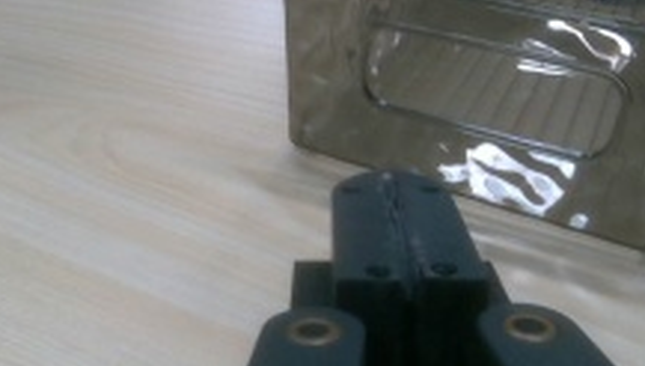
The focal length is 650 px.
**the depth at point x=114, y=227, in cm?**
23.6 cm

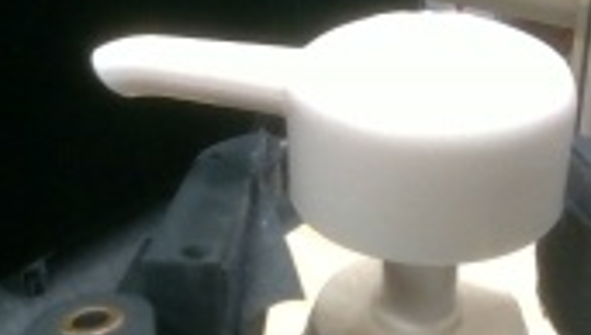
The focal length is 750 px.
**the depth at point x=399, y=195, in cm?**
7.6 cm

